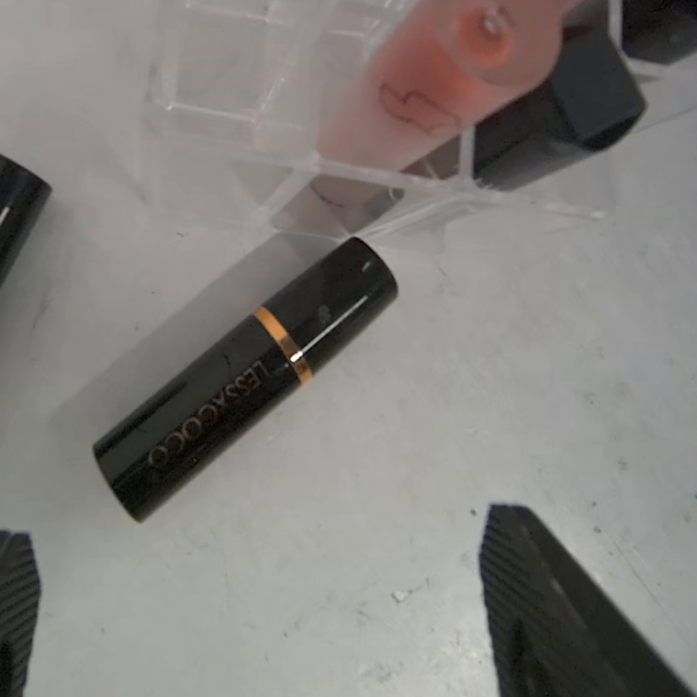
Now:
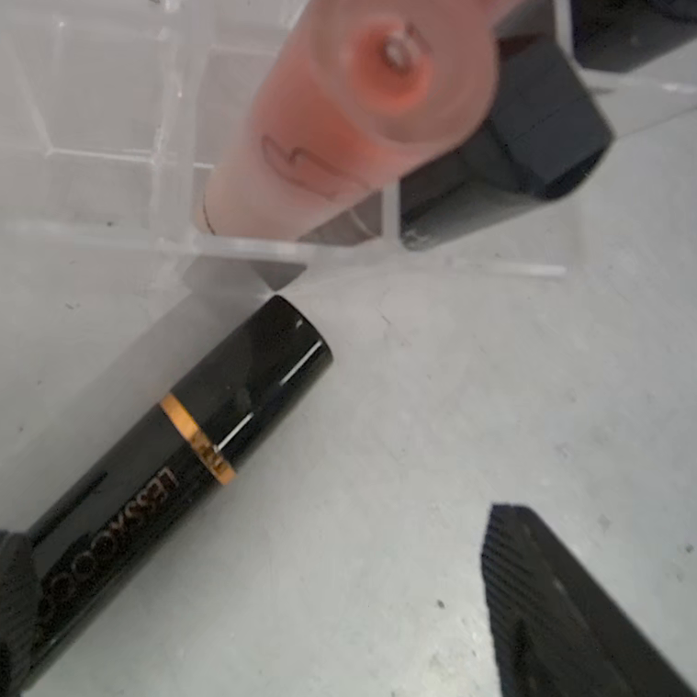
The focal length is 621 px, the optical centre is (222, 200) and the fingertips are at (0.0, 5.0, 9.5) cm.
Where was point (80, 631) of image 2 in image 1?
[173, 492]
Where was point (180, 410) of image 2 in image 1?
[271, 318]
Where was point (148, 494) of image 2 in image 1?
[244, 380]
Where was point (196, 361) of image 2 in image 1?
[284, 284]
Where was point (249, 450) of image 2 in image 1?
[324, 359]
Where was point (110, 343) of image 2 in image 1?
[210, 267]
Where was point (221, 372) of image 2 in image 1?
[305, 293]
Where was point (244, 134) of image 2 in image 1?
[360, 86]
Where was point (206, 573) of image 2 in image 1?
[279, 460]
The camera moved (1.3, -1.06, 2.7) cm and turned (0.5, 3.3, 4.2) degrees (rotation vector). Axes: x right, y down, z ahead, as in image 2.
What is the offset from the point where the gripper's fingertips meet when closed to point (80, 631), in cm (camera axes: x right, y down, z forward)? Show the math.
Same point in image 1: (173, 492)
Lens distortion: small
Corrected for the turn = (173, 492) rotated by (-0.5, -3.3, -4.2) degrees = (159, 504)
Parallax in y = 504 − 631 = -127 px
Pixels from centre = 504 − 200 = 304 px
Depth = (focal length × move down − pixels from centre × move ahead) / parallax = (621 × (-1.06) − 304 × 2.7) / (-127) = (-658.26 − 820.8) / (-127) = -1479.06 / (-127) = 11.6 cm
Right of the camera ≈ -2.7 cm
Down from the camera ≈ 7.5 cm
Offset = (right, down, depth) − fingertips = (-2.7, 7.5, 11.6) − (0.0, 5.0, 9.5) = (-2.7, 2.5, 2.1) cm
Between the fingers? no
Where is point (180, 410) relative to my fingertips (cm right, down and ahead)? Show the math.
Same point in image 1: (271, 318)
Lens distortion: small
Corrected for the turn = (271, 318) rotated by (-0.5, -3.3, -4.2) degrees = (244, 321)
Parallax in y = 321 − 410 = -89 px
Pixels from centre = 321 − 200 = 121 px
Depth = (focal length × move down − pixels from centre × move ahead) / parallax = (621 × (-1.06) − 121 × 2.7) / (-89) = (-658.26 − 326.7) / (-89) = -984.96 / (-89) = 11.1 cm
Right of the camera ≈ -0.8 cm
Down from the camera ≈ 3.5 cm
Offset = (right, down, depth) − fingertips = (-0.8, 3.5, 11.1) − (0.0, 5.0, 9.5) = (-0.8, -1.5, 1.6) cm
Between the fingers? no
